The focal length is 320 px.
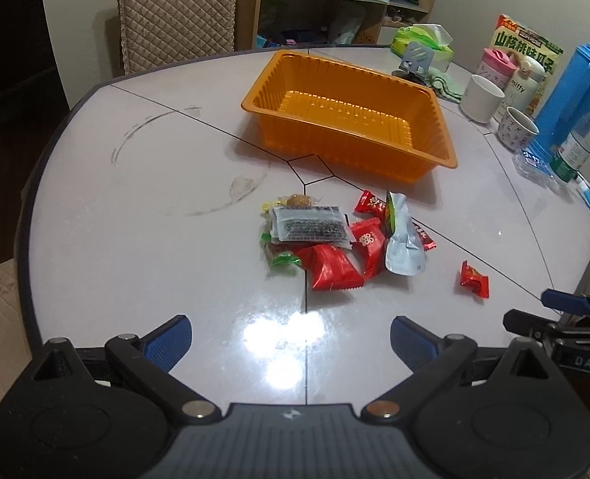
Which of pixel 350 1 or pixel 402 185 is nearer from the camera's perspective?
pixel 402 185

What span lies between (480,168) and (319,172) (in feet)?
0.999

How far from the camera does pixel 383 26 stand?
3.688ft

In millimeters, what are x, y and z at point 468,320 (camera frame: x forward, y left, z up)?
(305, -194, -90)

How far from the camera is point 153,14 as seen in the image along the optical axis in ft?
2.626

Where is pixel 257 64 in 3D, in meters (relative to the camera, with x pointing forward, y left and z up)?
(0.548, 0.072, 0.343)

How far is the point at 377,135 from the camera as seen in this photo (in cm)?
46.0

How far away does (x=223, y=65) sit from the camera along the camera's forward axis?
531mm

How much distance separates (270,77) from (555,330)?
1.442ft

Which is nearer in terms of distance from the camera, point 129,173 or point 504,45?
point 129,173

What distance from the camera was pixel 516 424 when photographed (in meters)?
0.045

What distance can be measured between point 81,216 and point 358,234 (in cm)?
31.6

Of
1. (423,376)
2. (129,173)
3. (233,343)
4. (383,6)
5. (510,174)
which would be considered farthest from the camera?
(383,6)

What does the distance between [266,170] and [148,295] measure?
205mm

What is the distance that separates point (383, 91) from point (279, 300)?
0.391 m

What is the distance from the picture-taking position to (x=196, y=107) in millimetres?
443

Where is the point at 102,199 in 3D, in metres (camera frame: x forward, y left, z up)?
(0.324, 0.229, 0.049)

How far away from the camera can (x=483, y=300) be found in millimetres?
323

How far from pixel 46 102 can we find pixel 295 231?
215.3cm

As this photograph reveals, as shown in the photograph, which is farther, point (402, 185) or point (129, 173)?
point (402, 185)

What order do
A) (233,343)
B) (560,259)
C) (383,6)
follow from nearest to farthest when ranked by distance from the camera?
(233,343) < (560,259) < (383,6)

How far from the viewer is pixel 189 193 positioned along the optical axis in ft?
1.136

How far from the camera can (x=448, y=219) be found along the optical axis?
0.386 meters
